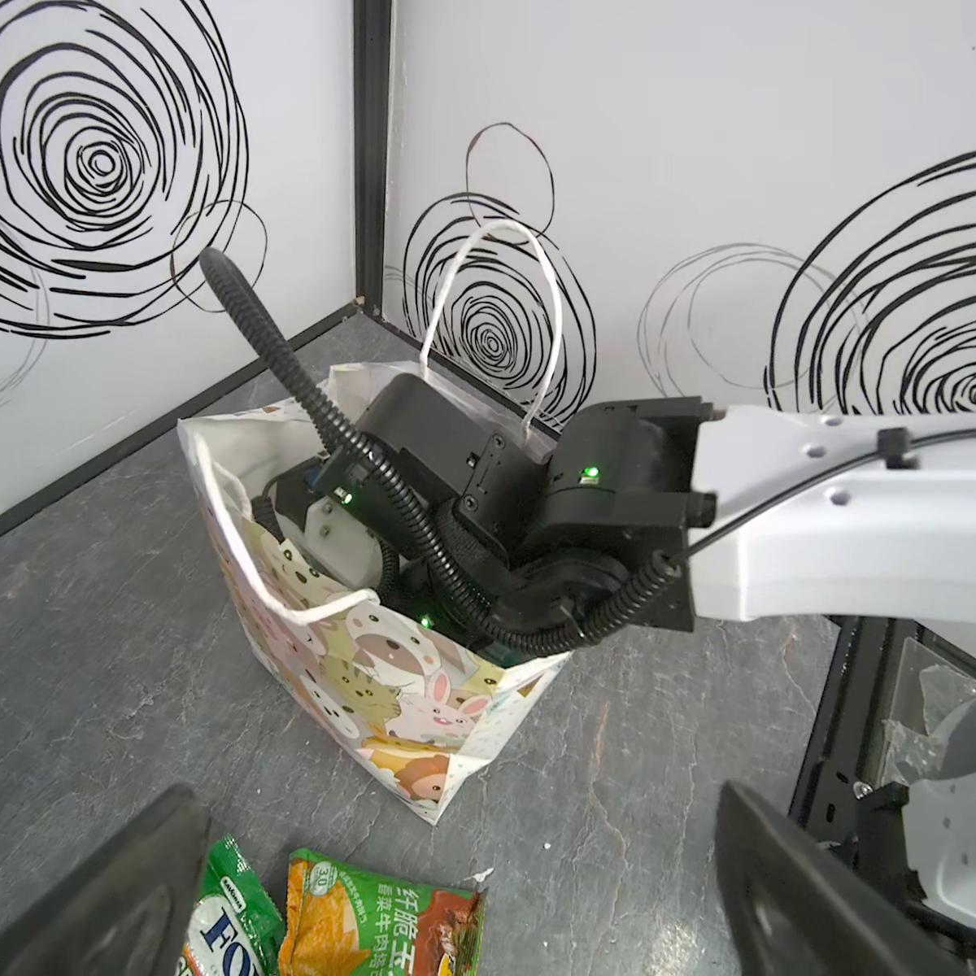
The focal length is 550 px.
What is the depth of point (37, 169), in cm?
43.9
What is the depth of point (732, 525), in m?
0.175
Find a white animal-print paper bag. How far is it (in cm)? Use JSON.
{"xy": [420, 709], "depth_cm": 28.2}
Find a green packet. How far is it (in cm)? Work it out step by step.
Location: (365, 923)
Opposite edges: (288, 911), (481, 932)
Apparent span = sqrt((481 - 288)**2 + (932 - 911)**2) = 194 px
Actual span ~ 13.2 cm
Depth = focal length * actual span / apparent span = 550 * 13.2 / 194 = 37.4 cm
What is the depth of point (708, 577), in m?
0.190
